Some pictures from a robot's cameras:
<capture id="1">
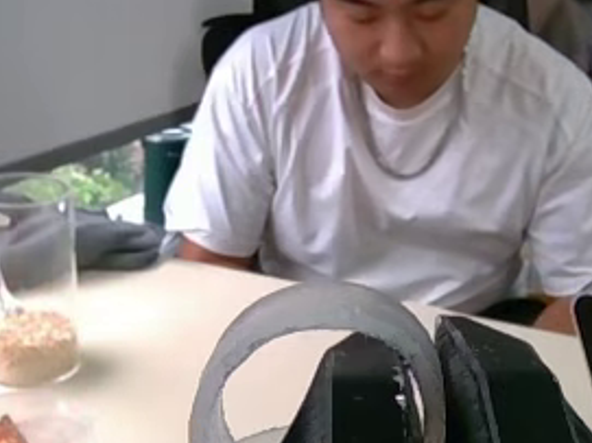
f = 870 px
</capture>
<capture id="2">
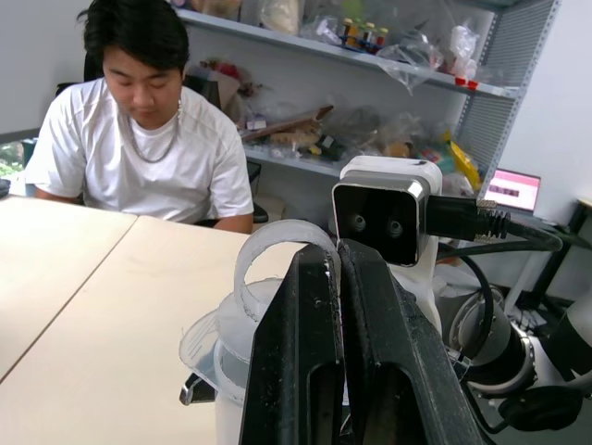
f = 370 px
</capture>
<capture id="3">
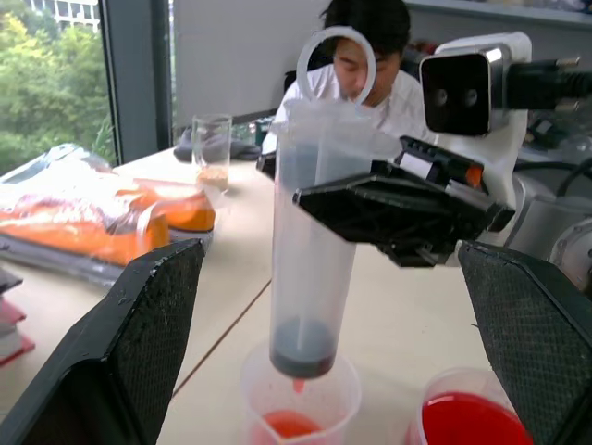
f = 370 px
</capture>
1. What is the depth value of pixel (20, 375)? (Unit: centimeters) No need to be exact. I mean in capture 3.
The z-distance from the camera to pixel (20, 375) is 29 centimeters.
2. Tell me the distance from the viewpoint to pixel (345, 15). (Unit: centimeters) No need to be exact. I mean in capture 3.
The camera sees pixel (345, 15) at a depth of 82 centimeters.
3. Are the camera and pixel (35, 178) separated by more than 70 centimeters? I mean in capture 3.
No.
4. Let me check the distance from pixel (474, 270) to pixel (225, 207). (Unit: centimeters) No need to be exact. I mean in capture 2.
Straight-line distance, pixel (474, 270) to pixel (225, 207): 83 centimeters.
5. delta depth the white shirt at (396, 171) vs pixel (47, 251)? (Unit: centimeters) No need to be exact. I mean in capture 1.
From the viewpoint, the white shirt at (396, 171) is farther than pixel (47, 251) by approximately 43 centimeters.
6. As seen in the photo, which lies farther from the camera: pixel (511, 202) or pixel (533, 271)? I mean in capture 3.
Given pixel (511, 202) and pixel (533, 271), the farther one from the lens is pixel (511, 202).
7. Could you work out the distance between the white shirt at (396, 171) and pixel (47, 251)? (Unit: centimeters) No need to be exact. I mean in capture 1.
The straight-line distance between the white shirt at (396, 171) and pixel (47, 251) is 51 centimeters.
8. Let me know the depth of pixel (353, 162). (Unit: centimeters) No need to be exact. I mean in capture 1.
Looking through the camera, pixel (353, 162) is about 97 centimeters away.
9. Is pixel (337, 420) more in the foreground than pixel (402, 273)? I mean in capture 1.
Yes.
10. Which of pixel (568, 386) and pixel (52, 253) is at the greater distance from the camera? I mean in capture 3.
Of pixel (568, 386) and pixel (52, 253), the more distant from the viewpoint is pixel (52, 253).
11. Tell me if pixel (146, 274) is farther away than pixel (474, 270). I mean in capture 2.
Yes.
